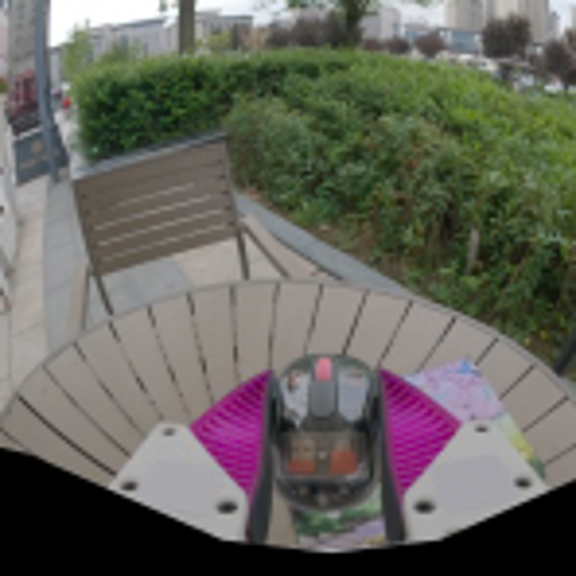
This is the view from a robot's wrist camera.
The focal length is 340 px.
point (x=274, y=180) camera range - 245.0 centimetres
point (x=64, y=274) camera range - 201.6 centimetres
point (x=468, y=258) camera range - 149.2 centimetres
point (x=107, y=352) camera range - 45.8 centimetres
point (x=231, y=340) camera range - 47.6 centimetres
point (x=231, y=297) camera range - 55.1 centimetres
